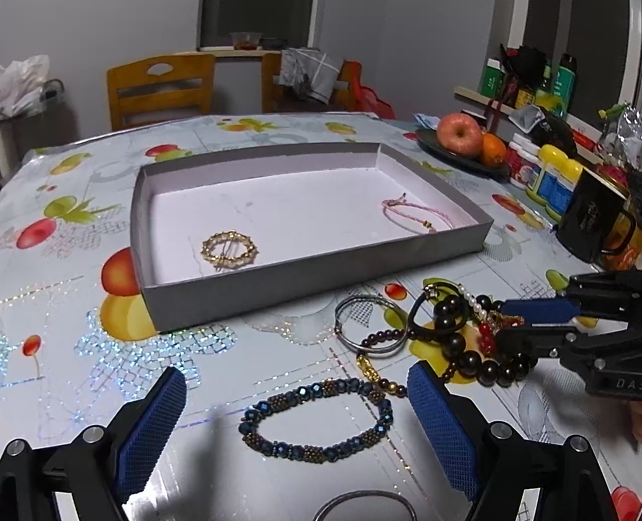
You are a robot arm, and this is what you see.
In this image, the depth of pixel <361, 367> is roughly 16.3 cm.
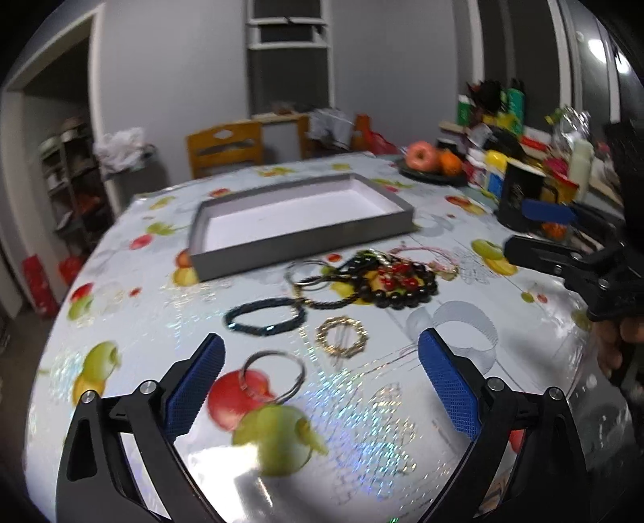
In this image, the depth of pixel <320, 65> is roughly 118.2 cm.
